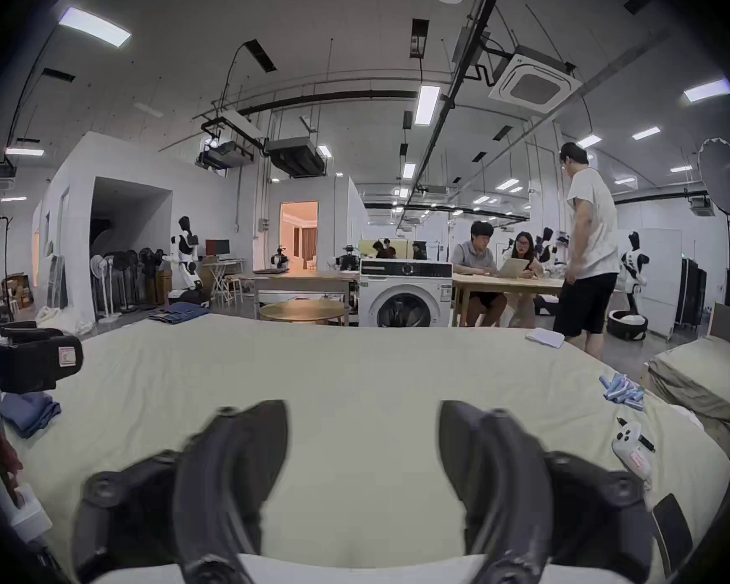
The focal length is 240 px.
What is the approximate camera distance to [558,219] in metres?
4.809

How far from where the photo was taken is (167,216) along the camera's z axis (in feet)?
12.008

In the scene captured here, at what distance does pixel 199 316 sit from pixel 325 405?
94.7 cm

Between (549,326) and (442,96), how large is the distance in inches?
161.85

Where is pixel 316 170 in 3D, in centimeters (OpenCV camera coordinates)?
(-128.8, -323.4, 574.8)

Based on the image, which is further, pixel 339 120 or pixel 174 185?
pixel 339 120

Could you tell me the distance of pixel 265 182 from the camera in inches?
232.31

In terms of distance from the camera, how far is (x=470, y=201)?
25.606 feet

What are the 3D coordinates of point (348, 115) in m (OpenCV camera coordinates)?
(-0.477, -5.146, 5.733)

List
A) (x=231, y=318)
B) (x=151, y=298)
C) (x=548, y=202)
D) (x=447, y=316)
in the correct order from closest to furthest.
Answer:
1. (x=231, y=318)
2. (x=447, y=316)
3. (x=151, y=298)
4. (x=548, y=202)

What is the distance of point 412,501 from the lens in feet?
0.729

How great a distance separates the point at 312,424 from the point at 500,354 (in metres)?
0.627

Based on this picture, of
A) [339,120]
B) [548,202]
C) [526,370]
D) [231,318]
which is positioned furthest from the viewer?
[339,120]

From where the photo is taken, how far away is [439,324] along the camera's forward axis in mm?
1485

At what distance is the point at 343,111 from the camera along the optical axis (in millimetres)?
5524

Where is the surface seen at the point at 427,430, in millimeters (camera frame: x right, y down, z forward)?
(112, 245, 368)

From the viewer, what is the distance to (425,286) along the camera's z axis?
1441 millimetres

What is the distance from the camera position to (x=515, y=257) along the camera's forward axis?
7.158ft

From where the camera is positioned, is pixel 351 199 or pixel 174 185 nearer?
pixel 174 185

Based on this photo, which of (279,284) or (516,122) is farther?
(516,122)

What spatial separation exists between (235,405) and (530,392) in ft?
2.194

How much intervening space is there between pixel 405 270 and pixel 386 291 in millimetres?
173

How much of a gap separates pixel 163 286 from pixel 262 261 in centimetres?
288.8
